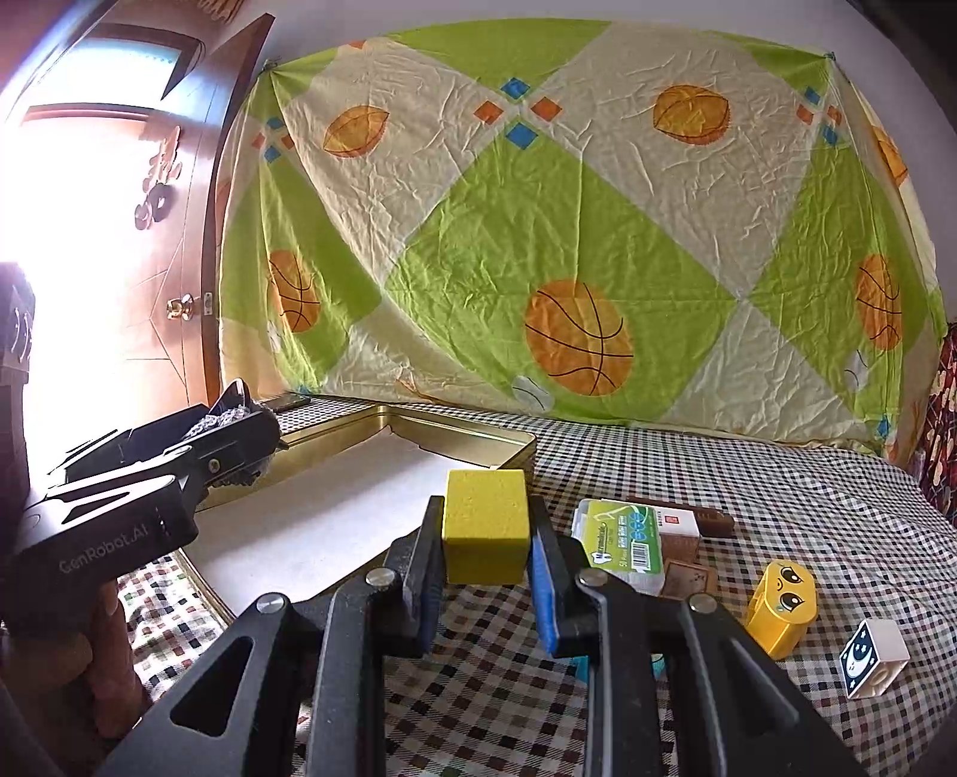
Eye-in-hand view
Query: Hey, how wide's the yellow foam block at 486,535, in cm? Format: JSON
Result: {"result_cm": 2.4}
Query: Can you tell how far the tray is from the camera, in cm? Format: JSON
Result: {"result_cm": 36.1}
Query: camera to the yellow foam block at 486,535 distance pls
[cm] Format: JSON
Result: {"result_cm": 9.7}
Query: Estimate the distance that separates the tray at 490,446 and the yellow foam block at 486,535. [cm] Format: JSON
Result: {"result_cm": 26.5}
